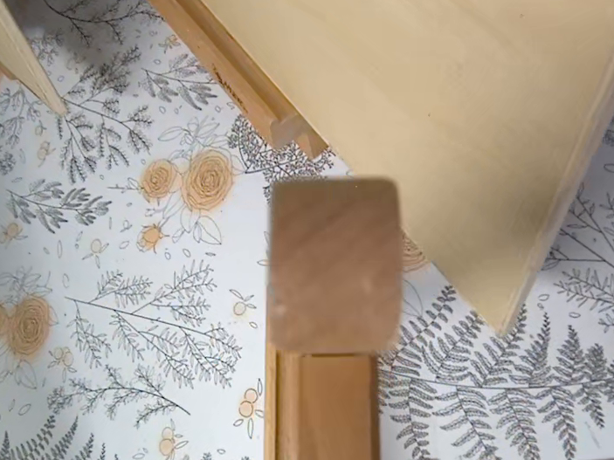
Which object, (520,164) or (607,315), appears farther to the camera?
(607,315)

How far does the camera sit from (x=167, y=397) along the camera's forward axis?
0.36 m

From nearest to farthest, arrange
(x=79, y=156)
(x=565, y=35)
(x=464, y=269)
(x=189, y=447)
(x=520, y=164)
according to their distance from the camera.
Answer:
(x=565, y=35), (x=520, y=164), (x=464, y=269), (x=189, y=447), (x=79, y=156)

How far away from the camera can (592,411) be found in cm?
26.3

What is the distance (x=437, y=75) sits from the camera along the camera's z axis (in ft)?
0.67

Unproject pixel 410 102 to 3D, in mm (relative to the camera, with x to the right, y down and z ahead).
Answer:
(39, -42, 227)

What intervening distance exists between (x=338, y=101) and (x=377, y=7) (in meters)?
0.06

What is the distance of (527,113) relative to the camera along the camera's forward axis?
0.574ft

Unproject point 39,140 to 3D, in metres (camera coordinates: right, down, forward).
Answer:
(-0.206, -0.060, 0.485)

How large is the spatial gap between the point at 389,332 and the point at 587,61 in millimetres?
100

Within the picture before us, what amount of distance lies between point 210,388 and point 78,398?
0.350ft

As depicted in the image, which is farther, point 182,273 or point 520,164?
point 182,273

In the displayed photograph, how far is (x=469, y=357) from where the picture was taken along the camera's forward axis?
11.61 inches

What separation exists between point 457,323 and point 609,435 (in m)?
0.09

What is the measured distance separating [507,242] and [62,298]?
0.33 metres

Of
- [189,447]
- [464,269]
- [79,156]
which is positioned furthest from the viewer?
[79,156]

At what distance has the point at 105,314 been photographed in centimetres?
40.7

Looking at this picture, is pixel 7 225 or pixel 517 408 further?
pixel 7 225

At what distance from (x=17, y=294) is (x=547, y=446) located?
0.38 meters

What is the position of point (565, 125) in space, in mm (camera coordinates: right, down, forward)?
(71, -26, 164)

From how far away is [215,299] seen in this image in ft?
1.22

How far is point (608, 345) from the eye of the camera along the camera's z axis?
0.27m

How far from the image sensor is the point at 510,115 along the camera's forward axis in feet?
0.60
